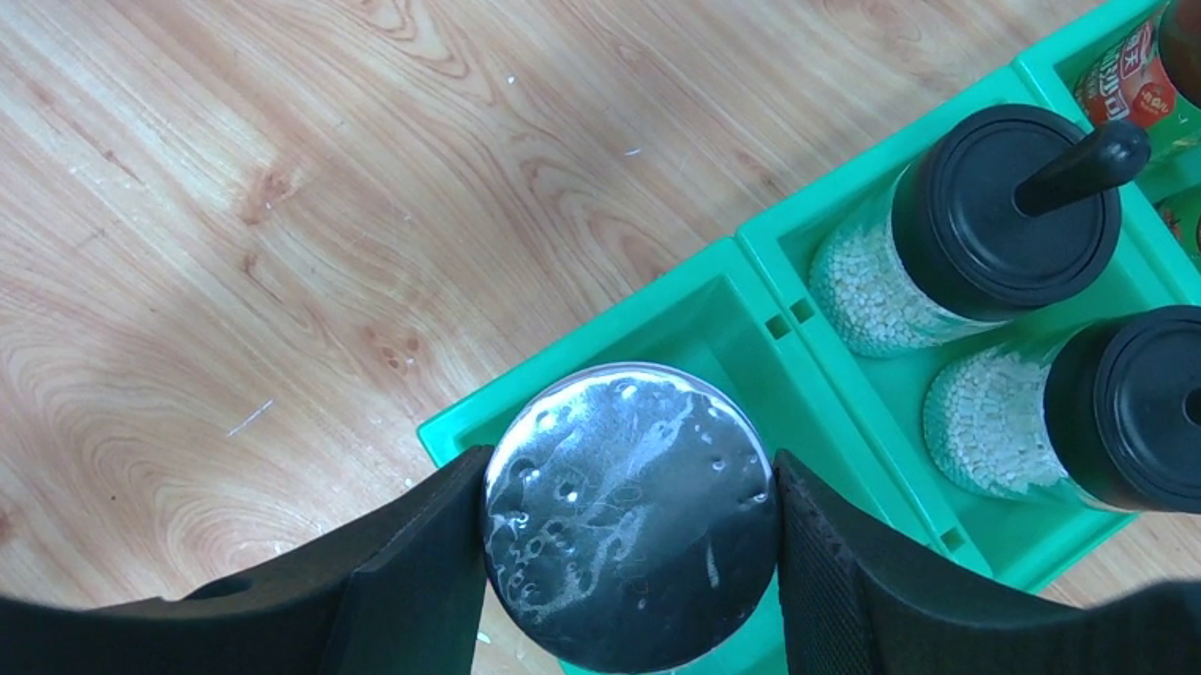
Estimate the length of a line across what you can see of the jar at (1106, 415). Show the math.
Actual size ≈ 5.8 cm
Edge pixels: (1106, 321), (1106, 506)
Size in the image = 506 - 321 = 185 px
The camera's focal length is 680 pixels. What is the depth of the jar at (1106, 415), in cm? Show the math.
Depth = focal length · actual size / size in the image = 680 · 5.8 / 185 = 21.3 cm
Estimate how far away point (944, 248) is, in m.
0.20
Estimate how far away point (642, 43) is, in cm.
31.4
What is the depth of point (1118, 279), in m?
0.24
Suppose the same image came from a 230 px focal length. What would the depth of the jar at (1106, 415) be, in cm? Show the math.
Depth = focal length · actual size / size in the image = 230 · 5.8 / 185 = 7.2 cm
